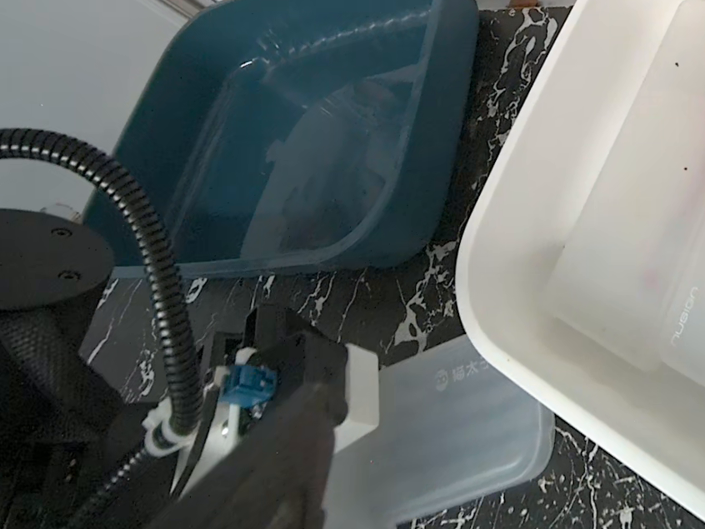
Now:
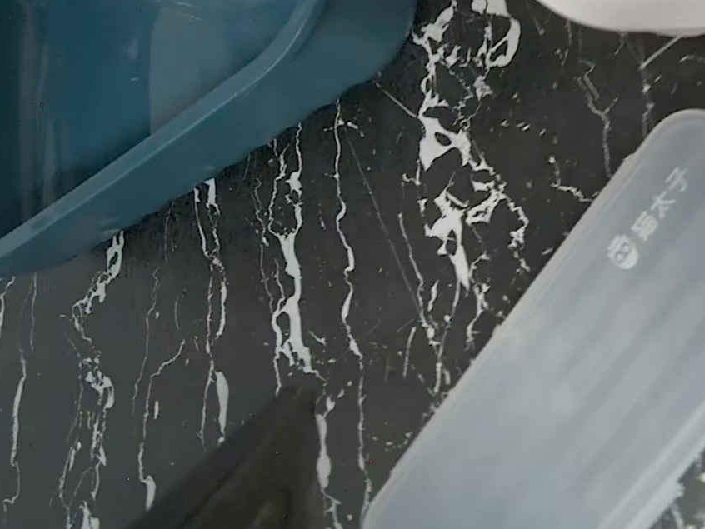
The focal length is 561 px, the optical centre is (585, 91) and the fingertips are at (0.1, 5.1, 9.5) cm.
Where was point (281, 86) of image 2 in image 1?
[330, 262]
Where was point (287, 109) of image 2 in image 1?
[333, 267]
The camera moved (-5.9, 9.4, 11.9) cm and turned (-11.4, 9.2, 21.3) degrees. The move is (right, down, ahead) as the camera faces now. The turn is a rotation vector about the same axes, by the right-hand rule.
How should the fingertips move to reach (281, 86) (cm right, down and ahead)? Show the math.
Same point in image 1: (330, 262)
Lens distortion: small, but non-square pixels can throw off triangulation
Estimated depth ≈ 21.8 cm
Right of the camera = (x - centre x) · depth / focal length = (281 - 585) · 21.8 / 561 = -11.8 cm
Down from the camera = (y - centre y) · depth / focal length = (86 - 91) · 21.8 / 561 = -0.2 cm
Offset = (right, down, depth) - fingertips = (-11.8, -0.2, 21.8) - (0.1, 5.1, 9.5) = (-11.9, -5.3, 12.3) cm
Between the fingers? no
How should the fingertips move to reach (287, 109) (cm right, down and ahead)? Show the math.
Same point in image 1: (333, 267)
Lens distortion: small, but non-square pixels can throw off triangulation
Estimated depth ≈ 24.5 cm
Right of the camera = (x - centre x) · depth / focal length = (287 - 585) · 24.5 / 561 = -13.0 cm
Down from the camera = (y - centre y) · depth / focal length = (109 - 91) · 24.5 / 561 = 0.8 cm
Offset = (right, down, depth) - fingertips = (-13.0, 0.8, 24.5) - (0.1, 5.1, 9.5) = (-13.1, -4.3, 15.0) cm
Between the fingers? no
